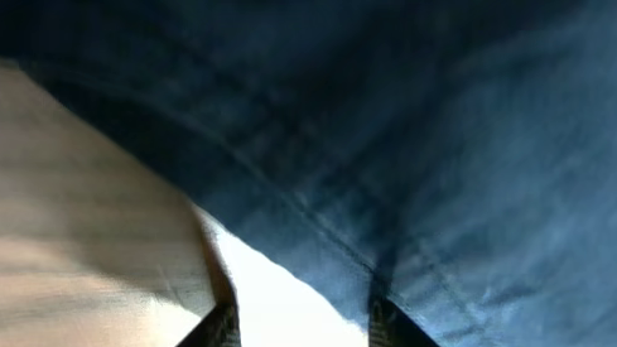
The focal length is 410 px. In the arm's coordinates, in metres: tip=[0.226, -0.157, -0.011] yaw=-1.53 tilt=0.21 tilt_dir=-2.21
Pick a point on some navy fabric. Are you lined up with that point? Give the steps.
Navy fabric: at (429, 106)
Spot straight below the gripper: (298, 307)
Error right in the picture ≈ 0.025 m
Error up in the picture ≈ 0.049 m
Picture right, in the arm's axes = (cos(yaw), sin(yaw)) = (cos(-1.53), sin(-1.53)) = (0.041, -0.999)
Picture up, in the arm's axes = (-sin(yaw), cos(yaw)) = (0.999, 0.041)
Move = error right × picture right + error up × picture up = 0.025 × (0.041, -0.999) + 0.049 × (0.999, 0.041) = (0.050, -0.023) m
New position = tip + move = (0.226, -0.157) + (0.050, -0.023) = (0.276, -0.180) m
Length of the move = √(0.050² + (-0.023)²) = 0.055 m
Lined up (within 0.02 m)? 0.055 ≥ 0.02, so no
